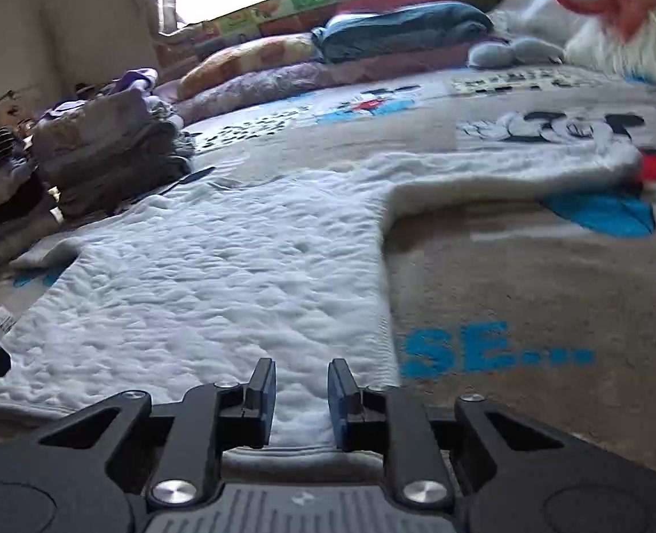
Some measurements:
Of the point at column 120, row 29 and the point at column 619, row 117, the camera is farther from the point at column 120, row 29.
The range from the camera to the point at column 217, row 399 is 8.8 centimetres.
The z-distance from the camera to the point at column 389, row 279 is 25.2 centimetres.
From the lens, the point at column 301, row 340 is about 20.7 centimetres away.
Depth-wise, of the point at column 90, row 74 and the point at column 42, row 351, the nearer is the point at column 42, row 351.
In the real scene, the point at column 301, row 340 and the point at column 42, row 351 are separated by 20.2 centimetres, point to point.
